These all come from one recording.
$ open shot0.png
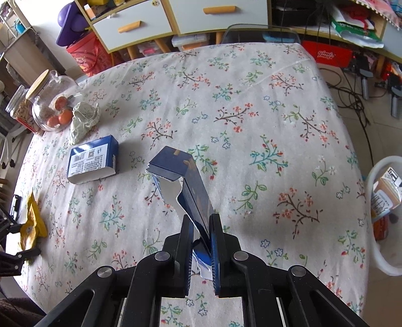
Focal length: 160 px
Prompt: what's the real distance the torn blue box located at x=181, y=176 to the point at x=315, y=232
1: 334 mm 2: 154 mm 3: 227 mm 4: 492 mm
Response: 2

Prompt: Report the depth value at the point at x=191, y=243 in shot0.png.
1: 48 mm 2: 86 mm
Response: 2

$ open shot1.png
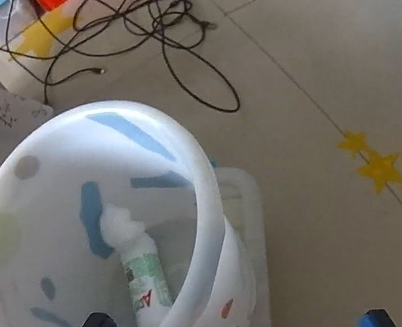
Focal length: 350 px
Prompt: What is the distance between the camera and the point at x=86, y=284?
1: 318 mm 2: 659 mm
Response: 1

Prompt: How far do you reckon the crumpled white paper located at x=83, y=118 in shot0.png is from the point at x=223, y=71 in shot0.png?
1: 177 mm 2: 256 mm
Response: 2

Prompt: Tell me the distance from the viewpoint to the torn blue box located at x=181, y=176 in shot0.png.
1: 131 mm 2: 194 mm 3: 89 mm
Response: 3

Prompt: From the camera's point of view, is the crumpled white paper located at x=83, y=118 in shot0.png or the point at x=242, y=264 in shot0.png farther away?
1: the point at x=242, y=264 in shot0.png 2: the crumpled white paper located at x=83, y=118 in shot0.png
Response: 2

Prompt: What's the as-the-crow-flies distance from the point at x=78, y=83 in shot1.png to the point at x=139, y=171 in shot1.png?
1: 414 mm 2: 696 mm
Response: 1

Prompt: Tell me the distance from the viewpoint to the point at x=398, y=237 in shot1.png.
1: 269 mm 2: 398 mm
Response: 2

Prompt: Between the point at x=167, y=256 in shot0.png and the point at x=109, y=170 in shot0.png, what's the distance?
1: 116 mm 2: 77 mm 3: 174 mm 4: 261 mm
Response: 3

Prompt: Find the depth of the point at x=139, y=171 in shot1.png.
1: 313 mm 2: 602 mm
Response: 1

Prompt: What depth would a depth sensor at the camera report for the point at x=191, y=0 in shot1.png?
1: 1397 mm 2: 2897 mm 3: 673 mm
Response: 3

